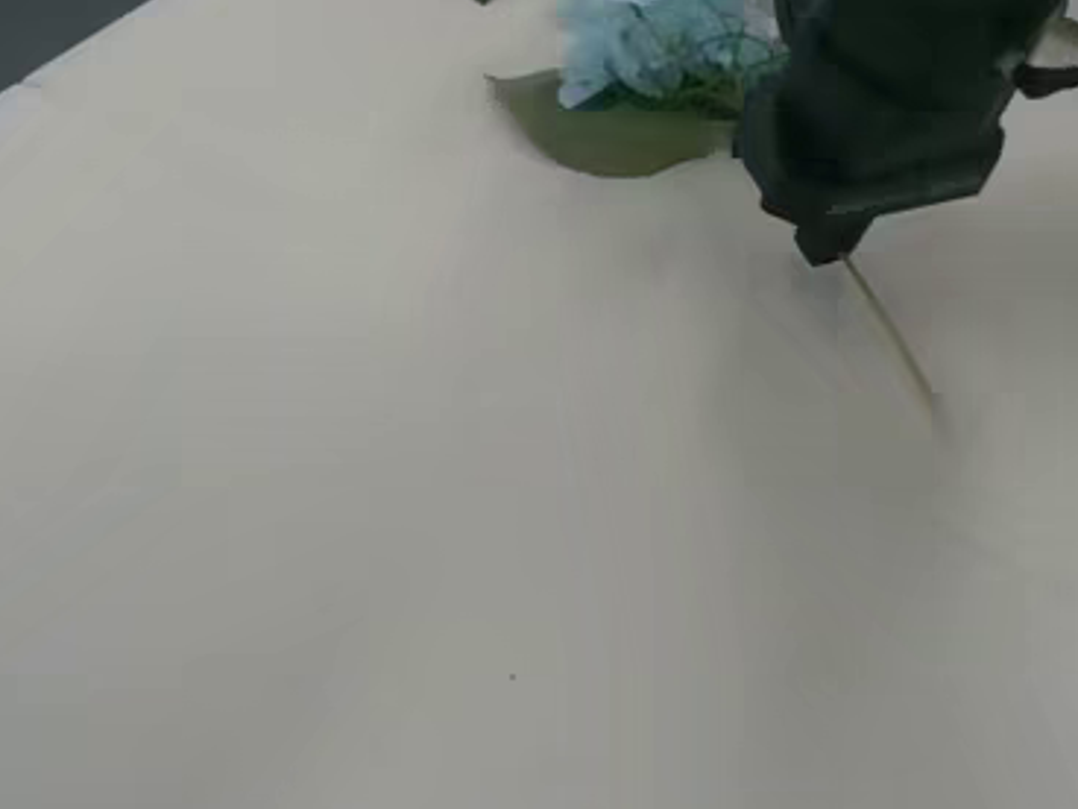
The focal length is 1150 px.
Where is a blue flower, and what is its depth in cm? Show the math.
Pixel: (654, 16)
Opposite edges: (563, 18), (745, 12)
Span in pixels = sqrt((745 - 563)^2 + (18 - 12)^2) = 182 px
Actual span ≈ 9.2 cm
Depth = focal length * actual span / span in pixels = 1150 * 9.2 / 182 = 58.1 cm
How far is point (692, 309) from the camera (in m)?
0.531
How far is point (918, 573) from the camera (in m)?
0.460
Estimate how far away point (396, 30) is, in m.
0.624
